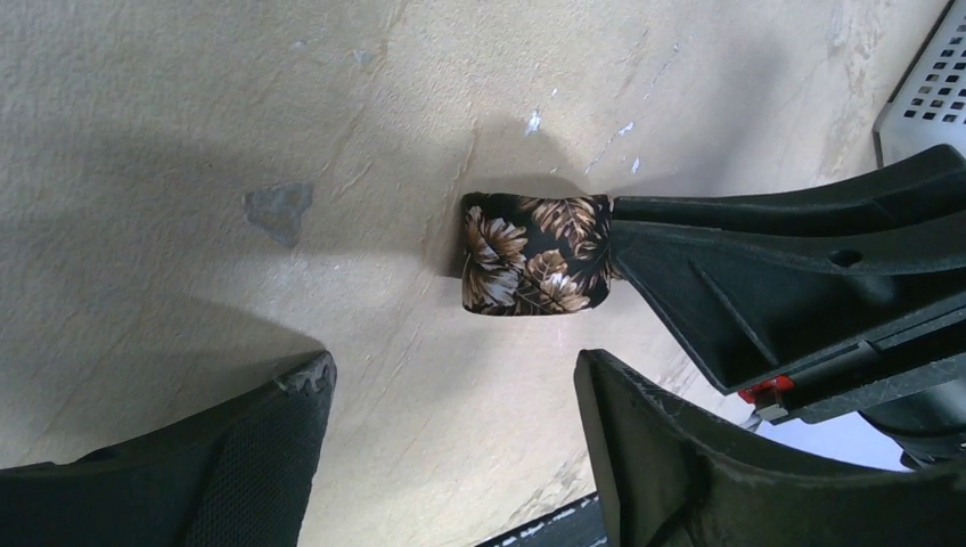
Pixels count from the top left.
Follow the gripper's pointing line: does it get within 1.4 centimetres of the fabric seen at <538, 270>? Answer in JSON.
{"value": false}

